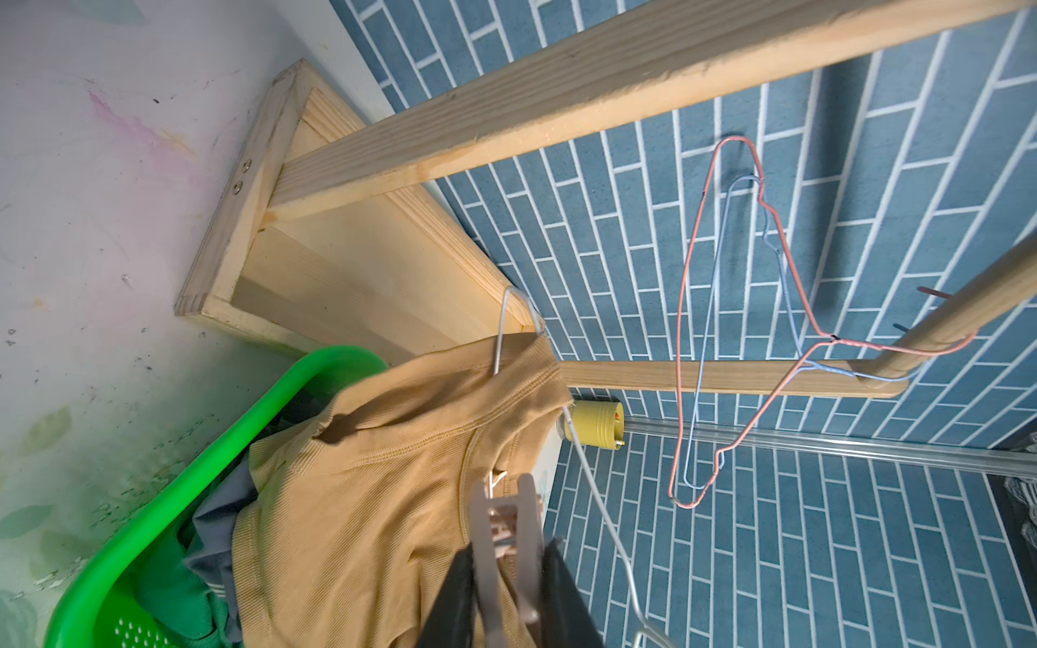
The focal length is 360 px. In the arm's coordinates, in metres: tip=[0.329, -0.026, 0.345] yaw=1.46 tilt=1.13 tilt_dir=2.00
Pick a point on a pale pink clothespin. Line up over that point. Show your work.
Pale pink clothespin: pixel (504, 533)
Going straight down, the gripper lands at: (95, 429)
Error right in the picture ≈ -0.008 m (as if seen from straight overhead; perspective puts the point's pixel right of the landing spot)
Error up in the picture ≈ 0.009 m (as if seen from straight overhead; perspective puts the point's pixel below the landing spot)
Picture right, in the arm's axes = (cos(yaw), sin(yaw)) = (cos(1.46), sin(1.46)) = (0.111, 0.994)
Picture up, in the arm's axes = (-sin(yaw), cos(yaw)) = (-0.994, 0.111)
Move = error right × picture right + error up × picture up = -0.008 × (0.111, 0.994) + 0.009 × (-0.994, 0.111) = (-0.010, -0.007) m
Target = tip + move = (0.329, -0.026) + (-0.010, -0.007) = (0.319, -0.033) m
Length of the move = √((-0.010)² + (-0.007)²) = 0.012 m
Lined up before moving (within 0.02 m)? 0.012 < 0.02, so yes
